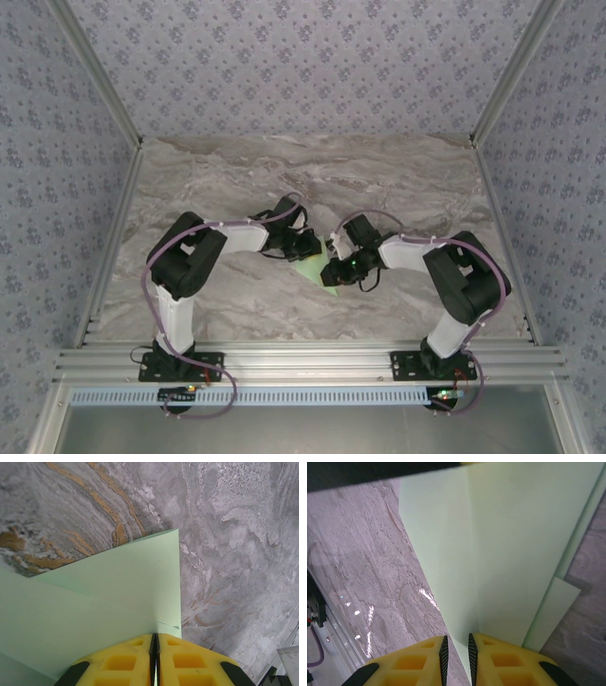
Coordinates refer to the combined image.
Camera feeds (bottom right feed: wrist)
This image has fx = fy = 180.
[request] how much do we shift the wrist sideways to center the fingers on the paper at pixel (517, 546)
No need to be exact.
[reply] 2 cm right.
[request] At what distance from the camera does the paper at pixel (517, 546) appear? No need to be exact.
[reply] 7 cm.
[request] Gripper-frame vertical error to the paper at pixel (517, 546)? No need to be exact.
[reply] 5 cm up.
